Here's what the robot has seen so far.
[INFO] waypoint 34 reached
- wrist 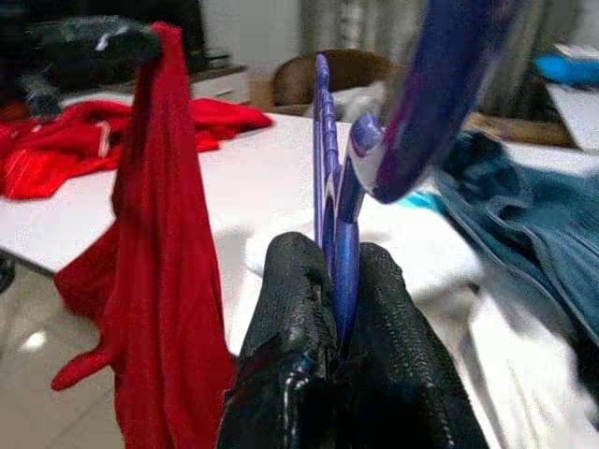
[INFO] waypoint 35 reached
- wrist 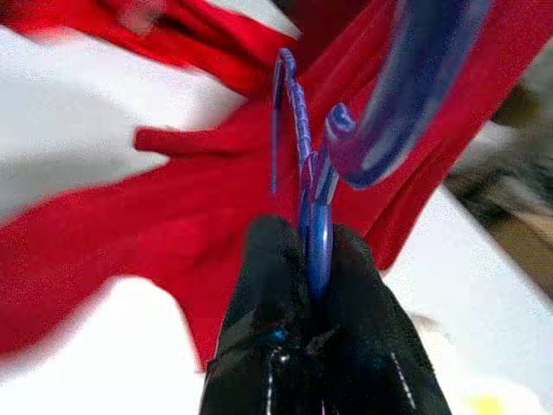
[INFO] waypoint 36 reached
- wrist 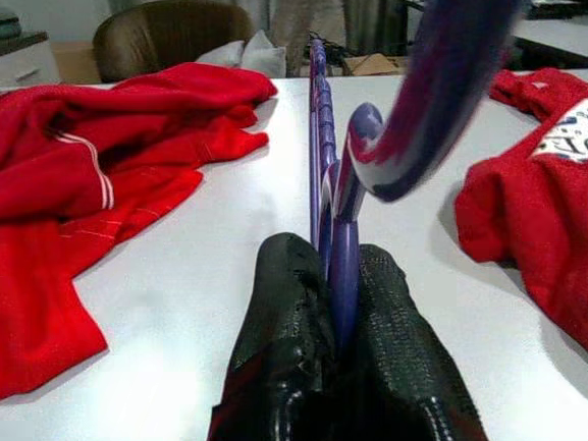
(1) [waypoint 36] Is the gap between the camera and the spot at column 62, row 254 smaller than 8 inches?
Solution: no
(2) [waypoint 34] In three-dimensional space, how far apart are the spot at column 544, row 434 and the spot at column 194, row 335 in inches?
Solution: 8.8 inches
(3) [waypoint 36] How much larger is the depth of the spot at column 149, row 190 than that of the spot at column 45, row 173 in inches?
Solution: 3.0 inches
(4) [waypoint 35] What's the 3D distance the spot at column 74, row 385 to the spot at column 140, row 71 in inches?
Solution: 15.5 inches
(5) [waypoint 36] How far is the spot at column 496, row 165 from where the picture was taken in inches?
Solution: 11.8 inches
